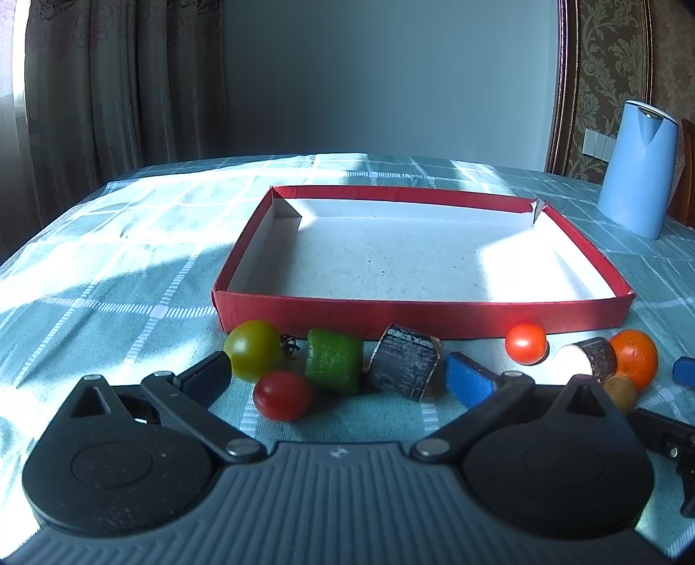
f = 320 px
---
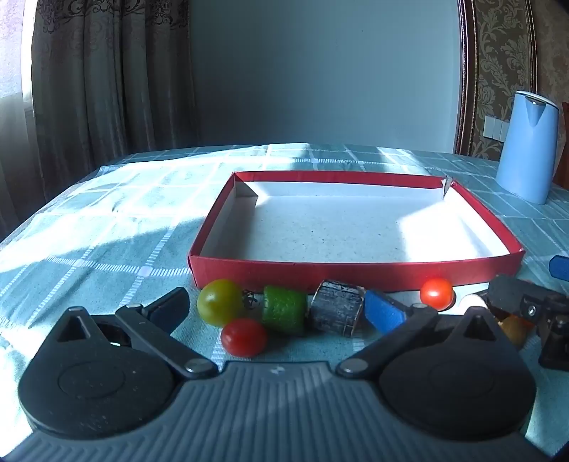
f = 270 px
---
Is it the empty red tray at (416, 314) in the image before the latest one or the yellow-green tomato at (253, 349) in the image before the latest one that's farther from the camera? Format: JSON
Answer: {"estimate": "empty red tray"}
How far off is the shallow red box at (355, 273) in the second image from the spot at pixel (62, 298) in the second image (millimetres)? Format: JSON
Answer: {"estimate_mm": 257}
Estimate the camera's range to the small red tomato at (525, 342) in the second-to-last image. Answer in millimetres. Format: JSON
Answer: {"estimate_mm": 169}
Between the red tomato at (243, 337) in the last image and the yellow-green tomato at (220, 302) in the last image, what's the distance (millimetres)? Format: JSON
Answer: {"estimate_mm": 28}
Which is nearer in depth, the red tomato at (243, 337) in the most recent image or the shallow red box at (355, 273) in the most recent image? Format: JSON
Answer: {"estimate": "red tomato"}
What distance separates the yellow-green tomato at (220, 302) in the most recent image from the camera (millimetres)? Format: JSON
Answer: {"estimate_mm": 159}
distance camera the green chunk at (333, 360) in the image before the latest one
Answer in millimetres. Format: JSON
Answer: {"estimate_mm": 152}
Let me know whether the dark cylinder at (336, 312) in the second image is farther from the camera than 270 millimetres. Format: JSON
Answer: {"estimate": false}
